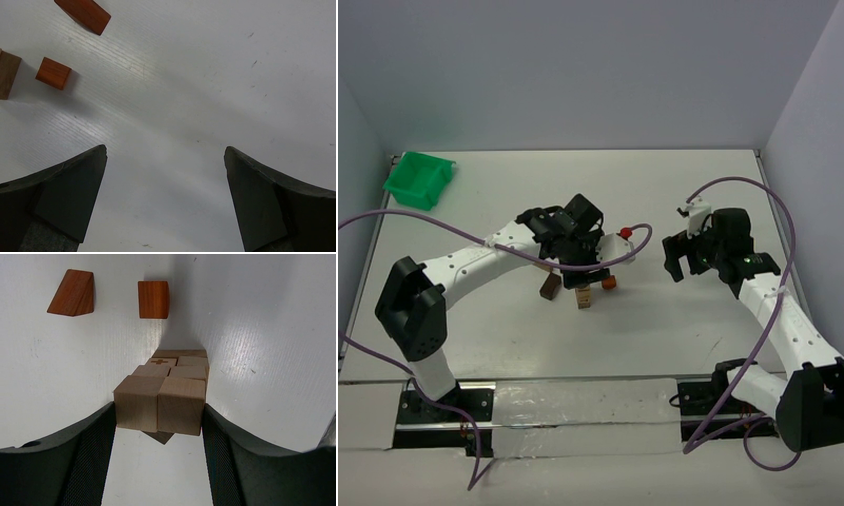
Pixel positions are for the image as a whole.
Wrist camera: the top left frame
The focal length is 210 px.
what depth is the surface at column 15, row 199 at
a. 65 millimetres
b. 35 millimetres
a
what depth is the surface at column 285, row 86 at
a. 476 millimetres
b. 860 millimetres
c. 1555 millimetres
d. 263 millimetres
d
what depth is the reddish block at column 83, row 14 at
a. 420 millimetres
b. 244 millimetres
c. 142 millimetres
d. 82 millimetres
b
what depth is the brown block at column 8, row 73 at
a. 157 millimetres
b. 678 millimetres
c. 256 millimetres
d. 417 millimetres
c
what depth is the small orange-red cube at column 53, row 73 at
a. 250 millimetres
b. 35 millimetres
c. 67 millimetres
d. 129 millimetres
a
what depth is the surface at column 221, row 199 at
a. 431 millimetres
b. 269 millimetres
b
